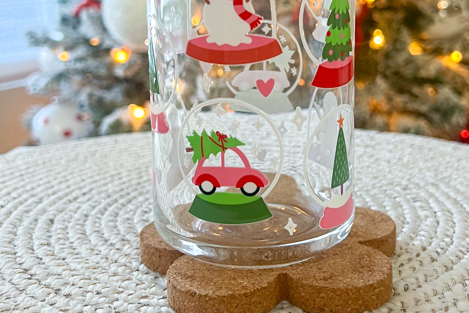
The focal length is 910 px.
Between the cork flower-shaped coaster at (294,284) and the clear glass cup at (252,61), how far is it?
A) 0.044 meters B) 0.014 meters C) 0.025 meters D) 0.079 meters
Answer: D
